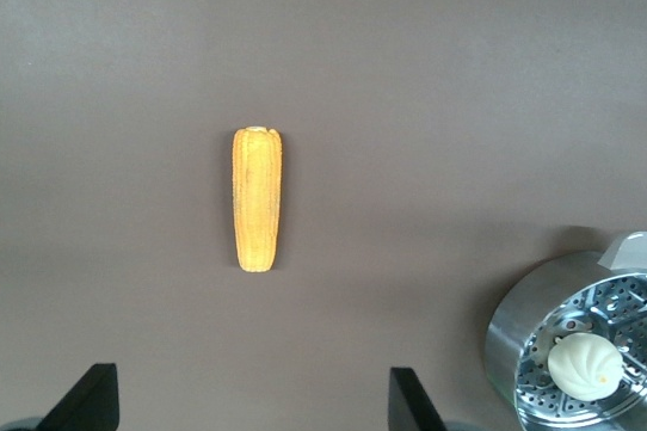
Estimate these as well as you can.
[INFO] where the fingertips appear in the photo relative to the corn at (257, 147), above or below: below
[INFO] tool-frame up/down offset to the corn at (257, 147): up: 8.6 centimetres
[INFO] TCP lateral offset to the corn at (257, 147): left: 1.7 centimetres
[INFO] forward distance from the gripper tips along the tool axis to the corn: 30.8 centimetres
